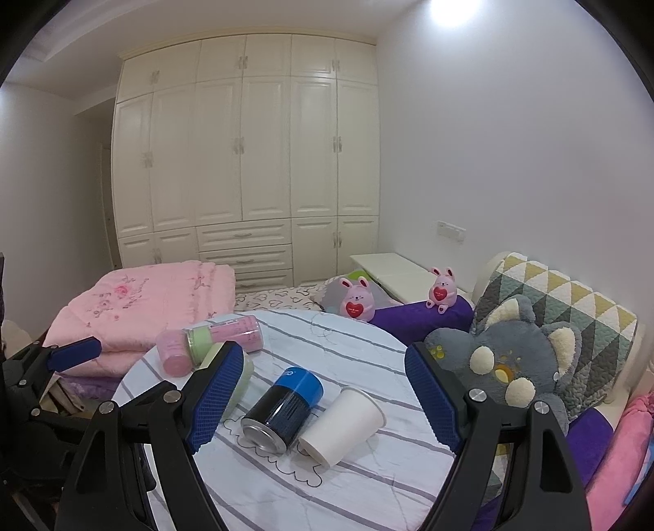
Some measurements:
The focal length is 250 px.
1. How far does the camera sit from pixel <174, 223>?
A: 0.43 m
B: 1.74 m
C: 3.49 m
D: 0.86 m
B
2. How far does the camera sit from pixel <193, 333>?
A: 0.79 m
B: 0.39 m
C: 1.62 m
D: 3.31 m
B
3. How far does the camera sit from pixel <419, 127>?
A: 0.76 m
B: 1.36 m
B
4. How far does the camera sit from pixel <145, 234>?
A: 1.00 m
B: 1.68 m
B
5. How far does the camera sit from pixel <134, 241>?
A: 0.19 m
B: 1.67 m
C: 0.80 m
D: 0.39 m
B
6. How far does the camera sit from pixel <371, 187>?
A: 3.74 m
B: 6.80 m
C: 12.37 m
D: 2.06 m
D
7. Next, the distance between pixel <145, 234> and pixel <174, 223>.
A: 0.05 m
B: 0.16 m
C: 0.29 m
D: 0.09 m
C
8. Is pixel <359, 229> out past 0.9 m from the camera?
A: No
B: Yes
B
